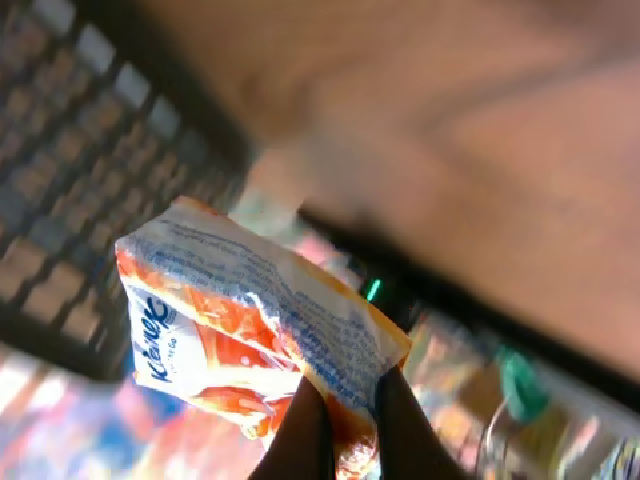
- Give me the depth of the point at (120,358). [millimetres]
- 428 mm
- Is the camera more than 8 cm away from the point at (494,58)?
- yes
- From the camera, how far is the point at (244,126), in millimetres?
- 432 mm
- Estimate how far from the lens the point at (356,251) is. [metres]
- 0.442 m
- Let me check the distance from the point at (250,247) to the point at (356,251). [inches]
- 13.6 in
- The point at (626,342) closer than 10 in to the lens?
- yes
